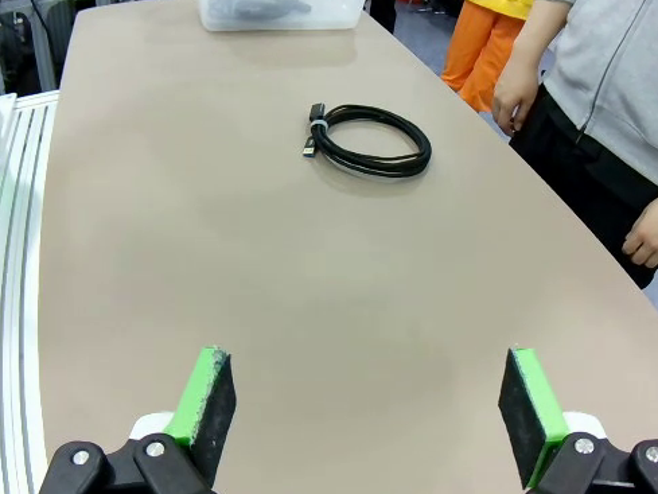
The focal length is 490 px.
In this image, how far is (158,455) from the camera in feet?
0.288

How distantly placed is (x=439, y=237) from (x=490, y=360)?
5.78 inches

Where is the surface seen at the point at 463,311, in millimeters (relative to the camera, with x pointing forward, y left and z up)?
(426, -121, -59)

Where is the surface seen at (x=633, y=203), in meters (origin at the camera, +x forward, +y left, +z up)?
(0.648, -0.468, 0.066)

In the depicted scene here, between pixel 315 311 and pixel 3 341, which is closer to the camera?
pixel 315 311

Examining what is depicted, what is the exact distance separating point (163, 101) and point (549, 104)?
0.626 m

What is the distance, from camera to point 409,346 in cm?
39.5

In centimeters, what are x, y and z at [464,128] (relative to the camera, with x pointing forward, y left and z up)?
(64.9, -18.9, 16.6)

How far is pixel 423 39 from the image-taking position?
3.187m

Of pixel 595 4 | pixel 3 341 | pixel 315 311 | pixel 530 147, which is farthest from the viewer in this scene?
pixel 530 147

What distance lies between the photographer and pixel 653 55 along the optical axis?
1.734 ft

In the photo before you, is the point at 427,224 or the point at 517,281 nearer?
the point at 517,281

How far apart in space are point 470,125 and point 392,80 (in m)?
0.153

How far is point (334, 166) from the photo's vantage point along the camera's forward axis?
55.3 centimetres

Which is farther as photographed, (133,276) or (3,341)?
(3,341)

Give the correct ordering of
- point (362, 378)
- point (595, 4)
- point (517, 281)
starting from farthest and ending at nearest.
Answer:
point (595, 4) > point (517, 281) > point (362, 378)

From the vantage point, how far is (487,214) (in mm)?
525

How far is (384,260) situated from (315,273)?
2.71 inches

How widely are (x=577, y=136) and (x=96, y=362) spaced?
2.428ft

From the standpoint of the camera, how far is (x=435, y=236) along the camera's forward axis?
49.0cm

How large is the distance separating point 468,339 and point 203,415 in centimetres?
34.0

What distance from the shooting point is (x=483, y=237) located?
19.64 inches

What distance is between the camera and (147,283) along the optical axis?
0.409m
